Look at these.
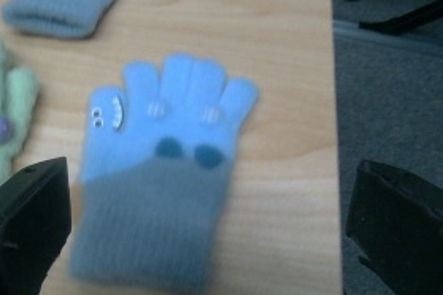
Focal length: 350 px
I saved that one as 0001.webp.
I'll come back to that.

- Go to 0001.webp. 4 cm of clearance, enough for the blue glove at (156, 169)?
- Nope
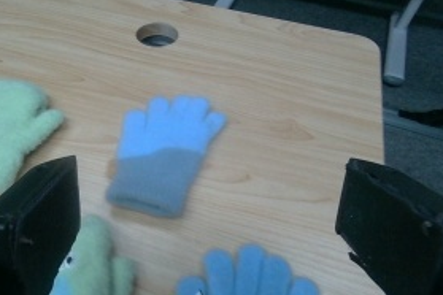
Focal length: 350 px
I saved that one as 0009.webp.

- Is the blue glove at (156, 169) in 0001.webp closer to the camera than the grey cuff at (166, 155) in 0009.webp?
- Yep
